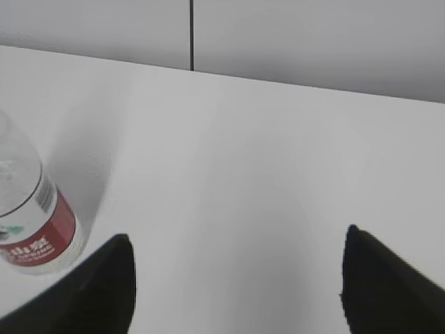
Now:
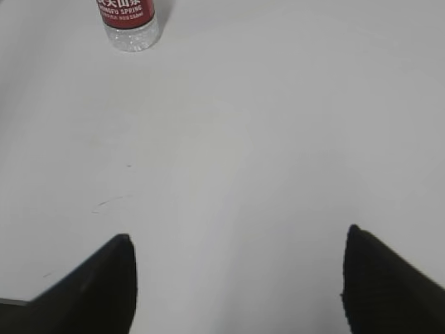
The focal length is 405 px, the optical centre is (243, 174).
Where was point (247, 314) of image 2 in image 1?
out of view
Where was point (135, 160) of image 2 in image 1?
out of view
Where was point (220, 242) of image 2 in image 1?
out of view
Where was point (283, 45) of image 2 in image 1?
[256, 260]
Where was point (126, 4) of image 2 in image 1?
[28, 251]
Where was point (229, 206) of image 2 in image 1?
out of view
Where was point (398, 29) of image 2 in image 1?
[401, 228]
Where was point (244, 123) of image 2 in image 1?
out of view
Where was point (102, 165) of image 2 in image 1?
out of view
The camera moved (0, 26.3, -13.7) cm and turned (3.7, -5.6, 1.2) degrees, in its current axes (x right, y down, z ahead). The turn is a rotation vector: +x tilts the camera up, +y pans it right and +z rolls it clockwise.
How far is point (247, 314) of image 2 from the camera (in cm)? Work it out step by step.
Match in image 1: out of view, so can't triangulate
Depth ≈ 31.9 cm
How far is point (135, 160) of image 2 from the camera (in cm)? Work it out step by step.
Match in image 1: out of view, so can't triangulate
Depth ≈ 40.3 cm
